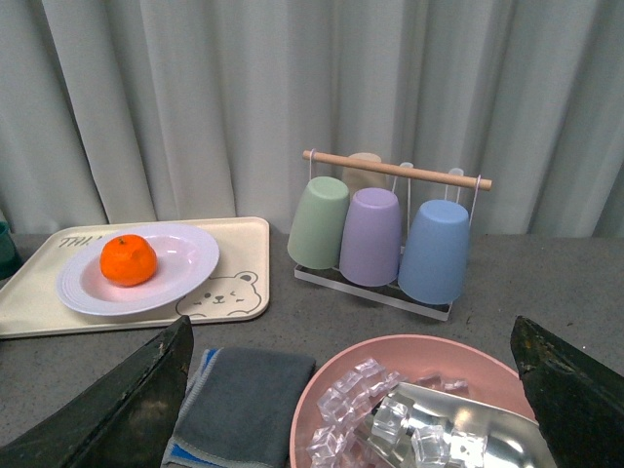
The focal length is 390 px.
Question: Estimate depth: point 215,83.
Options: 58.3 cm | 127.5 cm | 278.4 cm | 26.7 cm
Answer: 58.3 cm

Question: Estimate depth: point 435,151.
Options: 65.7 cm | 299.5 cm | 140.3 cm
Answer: 65.7 cm

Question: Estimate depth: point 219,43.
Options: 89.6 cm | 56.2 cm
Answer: 56.2 cm

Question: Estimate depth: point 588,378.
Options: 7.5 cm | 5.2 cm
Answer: 7.5 cm

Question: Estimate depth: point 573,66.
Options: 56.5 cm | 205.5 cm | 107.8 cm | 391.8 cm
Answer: 56.5 cm

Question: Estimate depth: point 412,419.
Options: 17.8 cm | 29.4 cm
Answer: 29.4 cm

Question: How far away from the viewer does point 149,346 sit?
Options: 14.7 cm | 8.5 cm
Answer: 8.5 cm

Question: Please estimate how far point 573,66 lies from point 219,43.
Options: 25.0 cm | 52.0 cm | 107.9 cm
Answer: 52.0 cm

